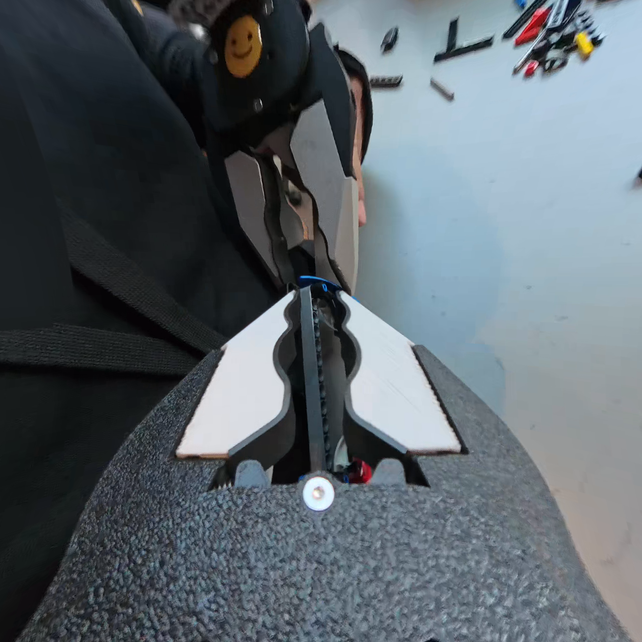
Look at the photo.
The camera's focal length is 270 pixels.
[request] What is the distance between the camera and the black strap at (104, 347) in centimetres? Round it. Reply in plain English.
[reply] The black strap at (104, 347) sits 12 cm from the camera.
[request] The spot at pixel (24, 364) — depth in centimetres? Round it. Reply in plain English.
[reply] The camera's distance to the spot at pixel (24, 364) comes out to 10 cm.
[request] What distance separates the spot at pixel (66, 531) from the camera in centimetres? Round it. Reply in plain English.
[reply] Along the camera's viewing axis, the spot at pixel (66, 531) is 10 cm out.
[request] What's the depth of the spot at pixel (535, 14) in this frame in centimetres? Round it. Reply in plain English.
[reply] The distance between the lens and the spot at pixel (535, 14) is 21 cm.
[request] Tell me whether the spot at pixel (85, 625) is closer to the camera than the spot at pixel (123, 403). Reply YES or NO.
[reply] YES.
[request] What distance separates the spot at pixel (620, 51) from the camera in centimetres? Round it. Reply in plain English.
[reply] From the viewpoint of this photo, the spot at pixel (620, 51) is 18 cm away.
